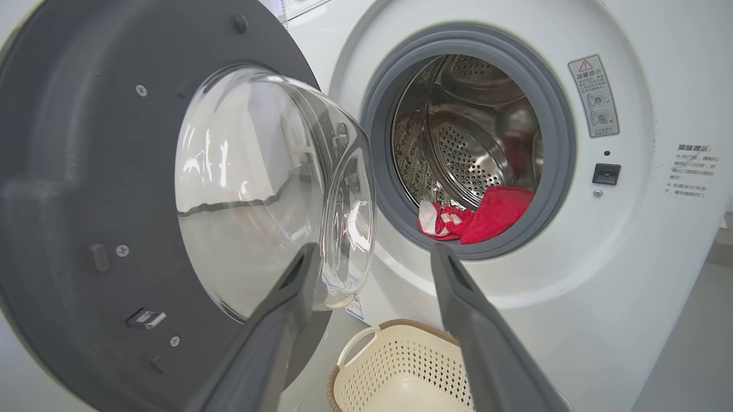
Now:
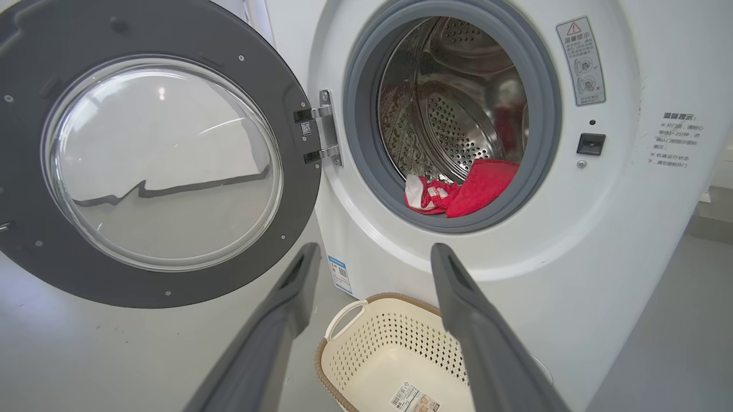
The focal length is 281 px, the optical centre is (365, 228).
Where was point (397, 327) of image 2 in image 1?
[410, 355]
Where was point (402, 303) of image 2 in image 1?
[415, 330]
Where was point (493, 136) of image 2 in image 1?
[504, 163]
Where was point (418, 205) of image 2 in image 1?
[432, 231]
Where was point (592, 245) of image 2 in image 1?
[612, 274]
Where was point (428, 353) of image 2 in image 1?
[442, 383]
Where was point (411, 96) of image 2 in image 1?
[422, 125]
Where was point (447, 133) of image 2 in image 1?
[458, 160]
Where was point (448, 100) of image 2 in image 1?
[458, 129]
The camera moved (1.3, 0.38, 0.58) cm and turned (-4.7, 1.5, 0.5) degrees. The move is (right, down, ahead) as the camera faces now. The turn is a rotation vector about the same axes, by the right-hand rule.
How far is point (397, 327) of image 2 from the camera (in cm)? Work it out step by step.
Match in image 1: (410, 355)
Lens distortion: small
Without the rotation = (410, 355) rotated by (4.7, -1.5, -0.5) degrees = (402, 327)
Parallax in x = 402 − 397 = 5 px, too small to triangulate
Depth ≈ 61.9 cm
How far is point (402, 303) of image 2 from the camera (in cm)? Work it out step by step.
Match in image 1: (415, 330)
Lens distortion: small
Without the rotation = (415, 330) rotated by (4.7, -1.5, -0.5) degrees = (407, 304)
Parallax in x = 407 − 402 = 5 px, too small to triangulate
Depth ≈ 58.6 cm
